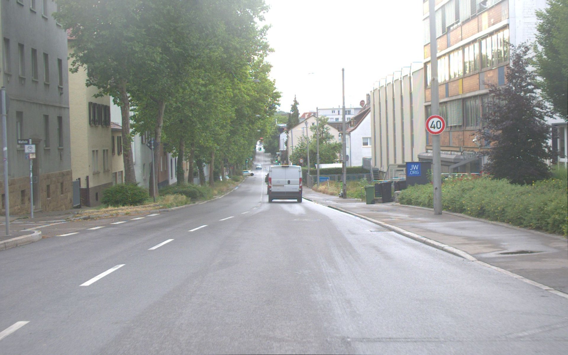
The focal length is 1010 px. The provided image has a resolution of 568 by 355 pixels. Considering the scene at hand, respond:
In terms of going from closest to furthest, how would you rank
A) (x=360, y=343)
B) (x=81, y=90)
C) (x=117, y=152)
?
(x=360, y=343)
(x=81, y=90)
(x=117, y=152)

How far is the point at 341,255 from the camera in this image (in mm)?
17397

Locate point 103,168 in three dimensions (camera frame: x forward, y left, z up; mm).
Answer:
(63303, 11184, 351)

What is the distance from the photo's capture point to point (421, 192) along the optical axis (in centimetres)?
4115

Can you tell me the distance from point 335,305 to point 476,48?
174 feet

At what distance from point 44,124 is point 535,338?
1581 inches

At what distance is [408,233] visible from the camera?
23.3 metres

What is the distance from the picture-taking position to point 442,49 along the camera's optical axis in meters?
74.8

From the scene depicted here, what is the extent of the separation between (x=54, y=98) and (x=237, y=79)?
2486 cm

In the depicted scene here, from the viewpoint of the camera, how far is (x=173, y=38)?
127ft

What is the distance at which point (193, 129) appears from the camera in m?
60.0

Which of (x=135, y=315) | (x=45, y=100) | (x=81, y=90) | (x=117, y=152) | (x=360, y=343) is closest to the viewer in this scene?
(x=360, y=343)

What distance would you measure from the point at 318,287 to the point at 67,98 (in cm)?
4150

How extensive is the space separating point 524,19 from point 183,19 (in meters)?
17.5

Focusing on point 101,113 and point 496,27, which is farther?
point 101,113

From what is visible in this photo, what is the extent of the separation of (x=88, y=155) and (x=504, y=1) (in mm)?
25687

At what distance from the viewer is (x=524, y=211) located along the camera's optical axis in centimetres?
2350

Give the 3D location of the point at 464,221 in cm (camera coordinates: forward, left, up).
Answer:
(2658, -478, -125)

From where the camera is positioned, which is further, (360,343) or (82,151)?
(82,151)

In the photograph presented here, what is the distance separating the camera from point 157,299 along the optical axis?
1141 cm

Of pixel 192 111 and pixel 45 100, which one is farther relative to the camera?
pixel 192 111

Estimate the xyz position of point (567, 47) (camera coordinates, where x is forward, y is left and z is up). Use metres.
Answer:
(22.80, -6.43, 2.83)

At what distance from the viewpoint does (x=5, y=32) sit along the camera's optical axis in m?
38.6
